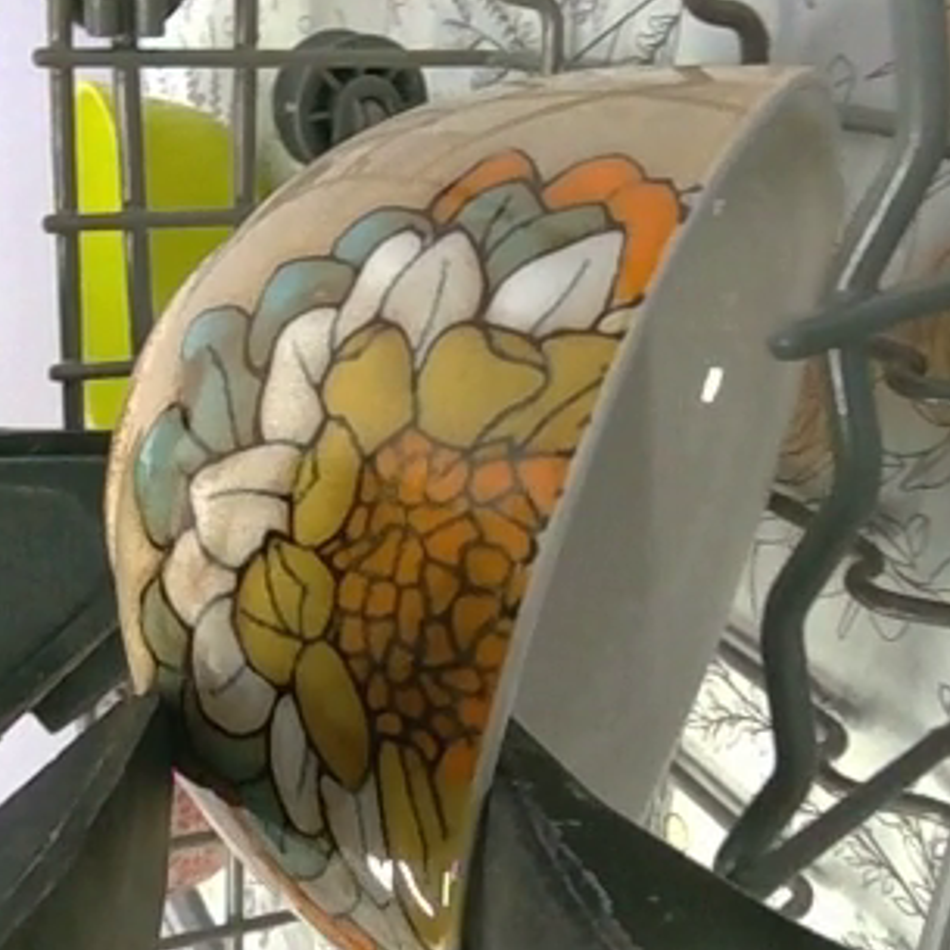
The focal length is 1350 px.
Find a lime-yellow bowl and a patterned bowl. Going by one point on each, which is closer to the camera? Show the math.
Lime-yellow bowl: at (188, 138), depth ≈ 38.2 cm
Patterned bowl: at (462, 397), depth ≈ 12.1 cm
Comparison: 12.1 < 38.2
Closer to the camera: patterned bowl
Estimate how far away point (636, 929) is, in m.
0.08
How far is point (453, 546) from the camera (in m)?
0.12
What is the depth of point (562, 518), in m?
0.11
